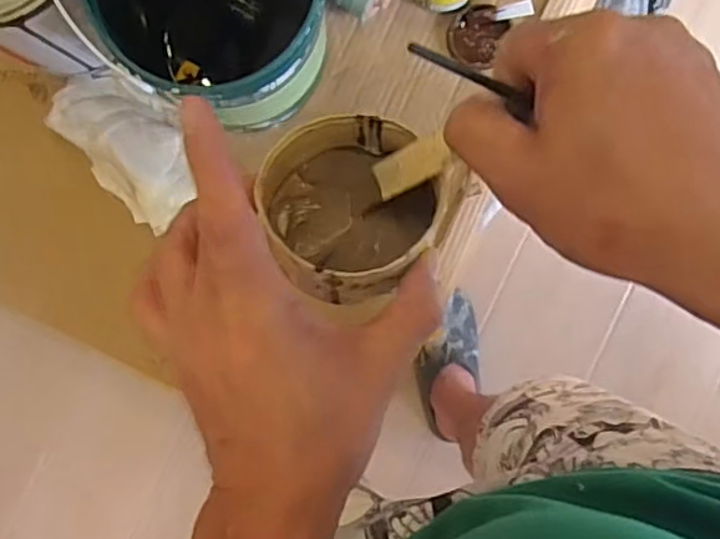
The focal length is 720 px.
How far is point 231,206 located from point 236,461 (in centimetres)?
10.4

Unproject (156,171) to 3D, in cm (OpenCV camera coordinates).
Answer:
(-18.7, -9.0, 64.3)

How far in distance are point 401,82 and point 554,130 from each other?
18.00 inches

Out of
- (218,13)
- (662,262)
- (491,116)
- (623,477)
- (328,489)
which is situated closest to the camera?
(662,262)

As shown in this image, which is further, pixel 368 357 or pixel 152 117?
pixel 152 117

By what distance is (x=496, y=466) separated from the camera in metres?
0.675

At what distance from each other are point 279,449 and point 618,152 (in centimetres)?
16.7

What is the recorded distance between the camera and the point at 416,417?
1235mm

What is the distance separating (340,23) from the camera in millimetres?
676

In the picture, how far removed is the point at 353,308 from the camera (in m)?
0.346

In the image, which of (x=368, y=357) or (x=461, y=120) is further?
(x=368, y=357)

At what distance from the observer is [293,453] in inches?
11.24

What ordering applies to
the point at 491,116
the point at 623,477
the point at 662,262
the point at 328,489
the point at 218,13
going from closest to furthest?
the point at 662,262
the point at 491,116
the point at 328,489
the point at 623,477
the point at 218,13

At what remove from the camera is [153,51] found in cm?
65.1

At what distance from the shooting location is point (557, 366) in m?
1.221

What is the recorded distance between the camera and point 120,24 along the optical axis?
61.7 centimetres

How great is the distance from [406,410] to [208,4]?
0.805 m

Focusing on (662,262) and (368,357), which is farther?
(368,357)

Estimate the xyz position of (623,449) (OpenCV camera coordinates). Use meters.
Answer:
(0.180, 0.123, 0.505)

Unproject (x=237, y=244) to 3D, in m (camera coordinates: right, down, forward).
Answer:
(-0.047, -0.010, 0.273)

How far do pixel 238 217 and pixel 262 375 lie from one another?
0.205ft

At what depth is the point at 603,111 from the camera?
9.04 inches
